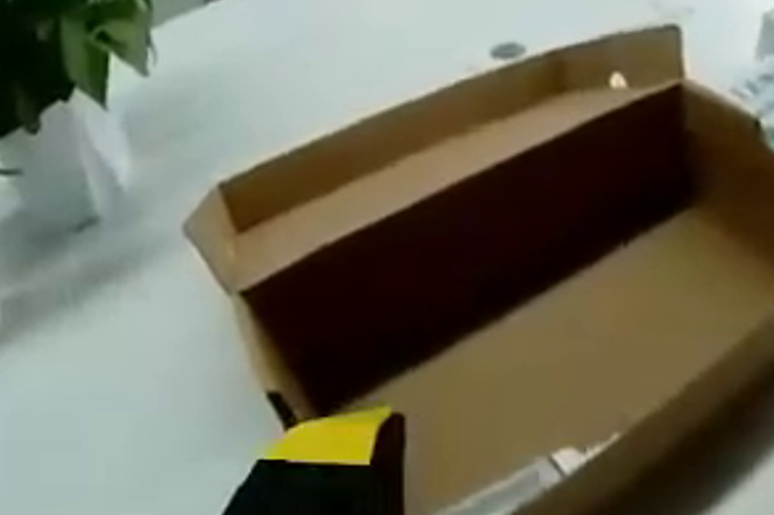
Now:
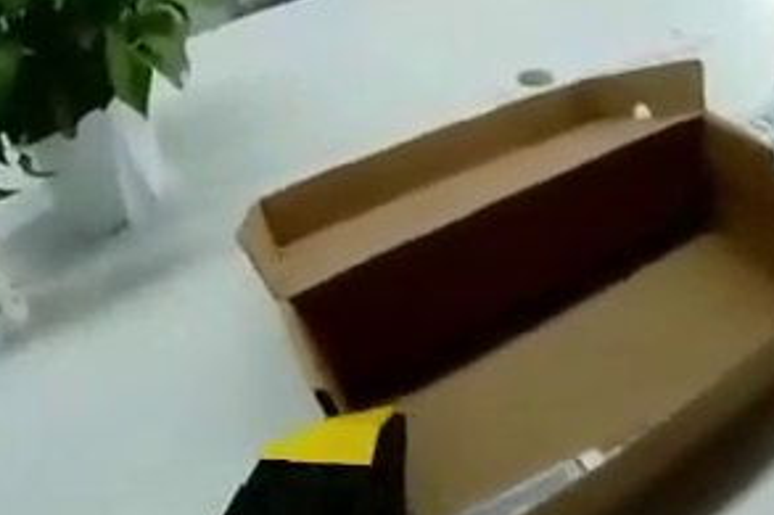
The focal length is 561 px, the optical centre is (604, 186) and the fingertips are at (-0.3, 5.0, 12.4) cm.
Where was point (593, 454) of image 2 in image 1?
[570, 454]
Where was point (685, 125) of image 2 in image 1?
[663, 94]
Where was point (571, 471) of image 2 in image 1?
[546, 473]
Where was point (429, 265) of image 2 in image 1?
[393, 250]
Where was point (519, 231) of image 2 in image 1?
[489, 210]
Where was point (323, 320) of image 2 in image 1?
[277, 315]
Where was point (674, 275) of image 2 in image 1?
[658, 254]
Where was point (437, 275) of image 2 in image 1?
[398, 262]
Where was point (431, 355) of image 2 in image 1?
[398, 347]
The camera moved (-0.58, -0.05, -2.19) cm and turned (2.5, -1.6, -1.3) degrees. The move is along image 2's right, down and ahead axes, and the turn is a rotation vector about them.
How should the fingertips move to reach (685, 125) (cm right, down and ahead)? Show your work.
Match in image 1: (663, 94)
Lens distortion: small
With the camera's turn undone = (663, 94) rotated by (-2.5, 1.6, 1.3) degrees = (680, 120)
Shift in x = 680 - 685 = -5 px, too small to triangulate
Depth by eye ≈ 36.9 cm
Right of the camera = (x - centre x) × depth / focal length = (685 - 604) × 36.9 / 561 = 5.3 cm
Down from the camera = (y - centre y) × depth / focal length = (125 - 186) × 36.9 / 561 = -4.0 cm
Offset = (right, down, depth) - fingertips = (5.3, -4.0, 36.9) - (-0.3, 5.0, 12.4) = (5.6, -9.0, 24.5) cm
Would closing now pinch that exact spot? no
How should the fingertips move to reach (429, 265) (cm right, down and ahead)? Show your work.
Match in image 1: (393, 250)
Lens distortion: too large to triangulate
Depth by eye ≈ 28.6 cm
Right of the camera ≈ -9.3 cm
Down from the camera ≈ 4.2 cm
Offset = (right, down, depth) - fingertips = (-9.3, 4.2, 28.6) - (-0.3, 5.0, 12.4) = (-9.0, -0.8, 16.2) cm
Would closing now pinch that exact spot? no
